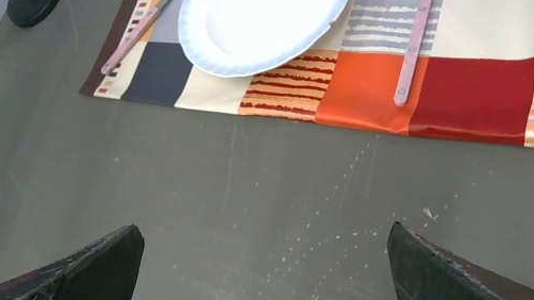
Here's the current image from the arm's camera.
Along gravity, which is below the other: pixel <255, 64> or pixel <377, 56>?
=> pixel <377, 56>
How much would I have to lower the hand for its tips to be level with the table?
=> roughly 23.3 cm
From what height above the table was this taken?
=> roughly 36.8 cm
